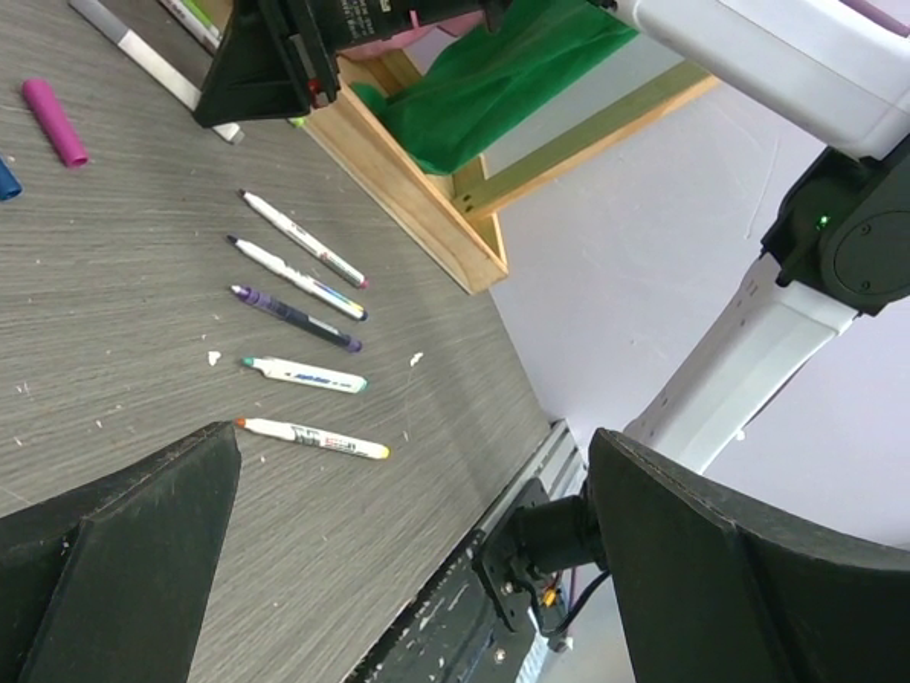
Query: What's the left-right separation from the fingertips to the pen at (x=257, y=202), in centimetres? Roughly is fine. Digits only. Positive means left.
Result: 11
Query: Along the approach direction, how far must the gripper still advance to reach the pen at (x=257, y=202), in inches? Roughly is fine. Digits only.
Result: 11
